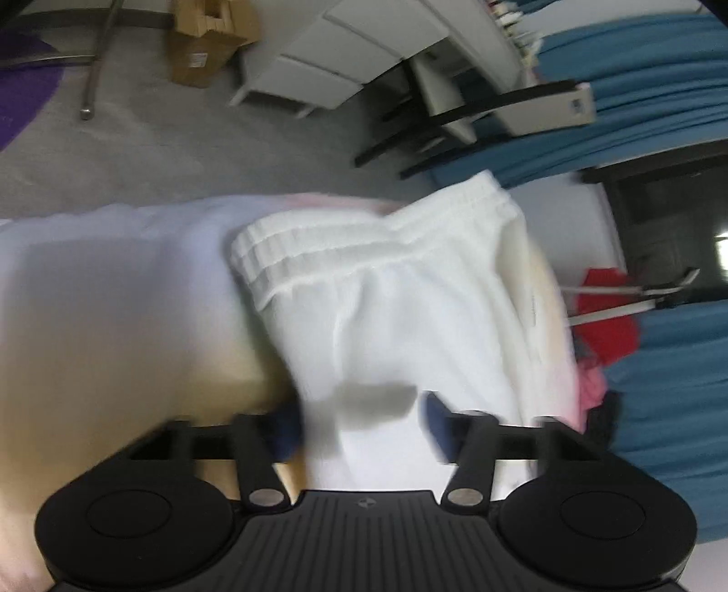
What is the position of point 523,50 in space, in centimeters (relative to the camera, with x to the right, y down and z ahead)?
(69.6, -119.0, 103.0)

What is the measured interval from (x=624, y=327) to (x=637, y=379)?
19.22 inches

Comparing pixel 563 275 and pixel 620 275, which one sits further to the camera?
pixel 563 275

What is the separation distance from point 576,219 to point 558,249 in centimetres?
19.7

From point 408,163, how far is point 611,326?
49.61 inches

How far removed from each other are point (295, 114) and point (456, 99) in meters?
0.737

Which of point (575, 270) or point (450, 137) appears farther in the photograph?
point (575, 270)

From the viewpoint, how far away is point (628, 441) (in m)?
1.408

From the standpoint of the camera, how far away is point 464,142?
1.270m

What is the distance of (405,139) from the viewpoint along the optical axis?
1.167 m

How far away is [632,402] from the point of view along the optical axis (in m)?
1.389

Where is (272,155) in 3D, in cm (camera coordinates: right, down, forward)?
(-30.9, -53.2, 99.5)

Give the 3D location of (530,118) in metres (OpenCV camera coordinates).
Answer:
(0.610, -0.744, 0.994)

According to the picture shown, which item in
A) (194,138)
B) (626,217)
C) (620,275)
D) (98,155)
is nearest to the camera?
(98,155)

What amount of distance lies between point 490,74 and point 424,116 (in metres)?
0.343

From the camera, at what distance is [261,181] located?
0.955m

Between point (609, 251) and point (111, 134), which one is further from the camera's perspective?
point (609, 251)

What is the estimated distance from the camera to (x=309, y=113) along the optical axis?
1096mm

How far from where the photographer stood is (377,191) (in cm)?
138.0

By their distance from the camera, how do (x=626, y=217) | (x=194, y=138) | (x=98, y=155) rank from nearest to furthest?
(x=98, y=155) → (x=194, y=138) → (x=626, y=217)

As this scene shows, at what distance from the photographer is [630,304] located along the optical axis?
3.164 feet

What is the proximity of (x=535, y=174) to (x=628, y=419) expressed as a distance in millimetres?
1437

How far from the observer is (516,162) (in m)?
1.515
